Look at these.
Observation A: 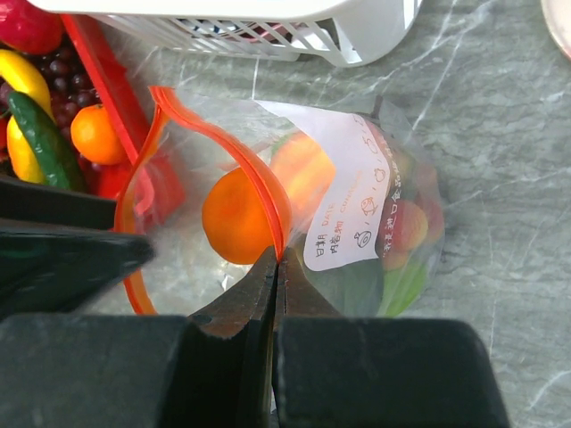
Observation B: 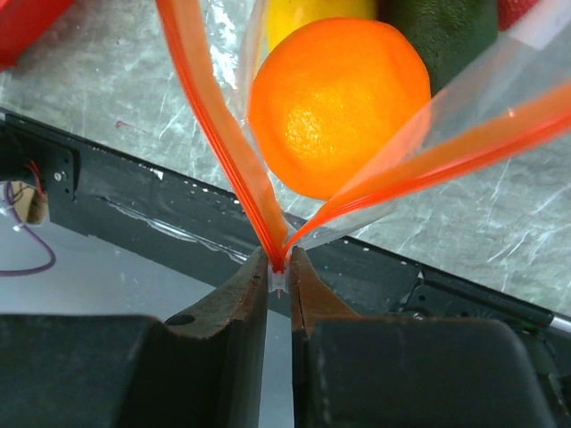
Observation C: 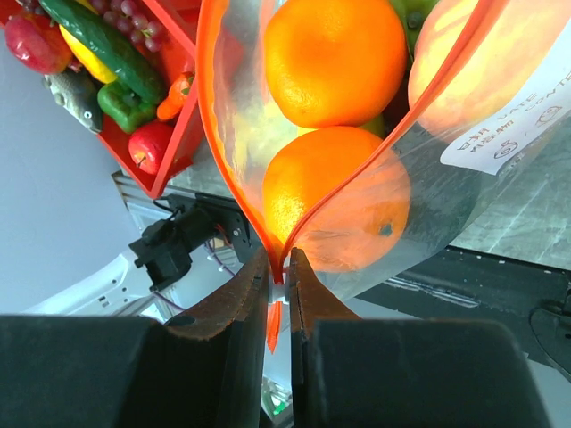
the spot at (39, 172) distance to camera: 65.9 cm
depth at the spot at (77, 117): 51.2 cm
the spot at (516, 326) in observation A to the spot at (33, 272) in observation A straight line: 36.1 cm
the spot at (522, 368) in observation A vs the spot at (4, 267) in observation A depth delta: 16.9 cm
